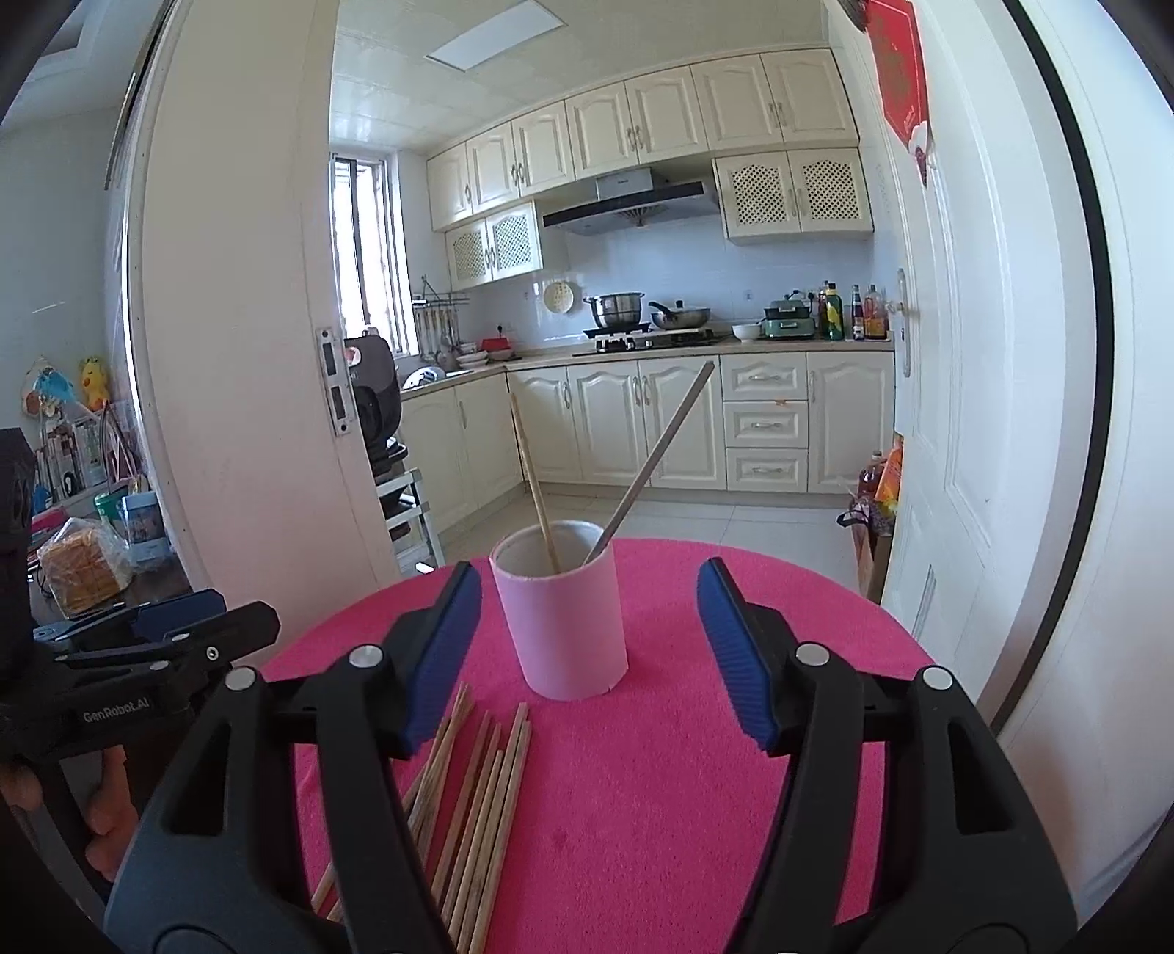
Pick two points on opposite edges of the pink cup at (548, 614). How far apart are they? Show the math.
Real size ≈ 7.4 cm
Edge pixels: (507, 625), (619, 596)
Apparent size = √((619 − 507)² + (625 − 596)²) = 116 px
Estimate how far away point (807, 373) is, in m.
1.788
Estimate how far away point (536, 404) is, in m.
2.498
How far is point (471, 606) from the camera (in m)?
0.104
